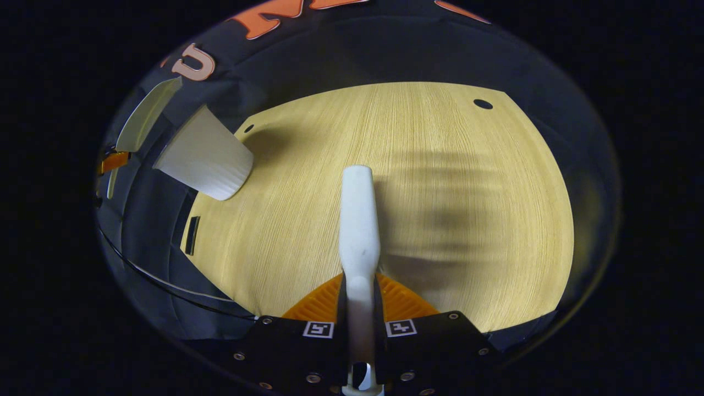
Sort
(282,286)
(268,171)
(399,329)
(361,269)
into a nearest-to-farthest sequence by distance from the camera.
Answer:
(399,329)
(361,269)
(282,286)
(268,171)

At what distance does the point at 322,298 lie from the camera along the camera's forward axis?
0.102 metres

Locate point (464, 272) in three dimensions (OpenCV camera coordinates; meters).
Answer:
(0.117, 0.065, 0.146)

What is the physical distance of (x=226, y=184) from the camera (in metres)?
0.275

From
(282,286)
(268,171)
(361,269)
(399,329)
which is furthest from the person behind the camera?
(268,171)

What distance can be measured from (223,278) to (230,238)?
8.4 cm

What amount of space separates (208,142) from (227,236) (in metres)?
0.191

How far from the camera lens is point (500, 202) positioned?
15.3 cm

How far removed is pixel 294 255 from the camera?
21.5cm

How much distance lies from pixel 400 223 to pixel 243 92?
630mm

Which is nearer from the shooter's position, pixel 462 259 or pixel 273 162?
pixel 462 259

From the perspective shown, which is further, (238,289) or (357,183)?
(238,289)

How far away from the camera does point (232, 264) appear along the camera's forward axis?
247 mm

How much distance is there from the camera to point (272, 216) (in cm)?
24.9

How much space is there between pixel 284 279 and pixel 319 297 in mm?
128

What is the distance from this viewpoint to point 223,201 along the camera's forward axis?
315 mm

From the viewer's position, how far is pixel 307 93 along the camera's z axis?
0.374m

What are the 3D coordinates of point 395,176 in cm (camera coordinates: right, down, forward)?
(5.7, -5.2, 20.7)

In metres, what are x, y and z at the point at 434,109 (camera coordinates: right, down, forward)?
(0.142, -0.197, 0.224)

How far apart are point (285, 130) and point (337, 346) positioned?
39.8 centimetres

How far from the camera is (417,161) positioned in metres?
0.205

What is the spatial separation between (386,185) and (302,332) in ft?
0.614

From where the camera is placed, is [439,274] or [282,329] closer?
[282,329]
